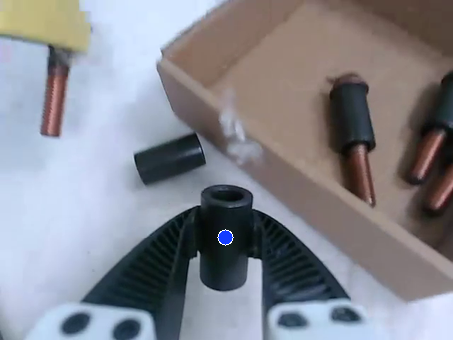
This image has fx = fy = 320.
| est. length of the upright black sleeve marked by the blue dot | 3.9 cm |
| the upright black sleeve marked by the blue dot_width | 1.8 cm |
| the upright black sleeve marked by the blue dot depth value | 11.2 cm |
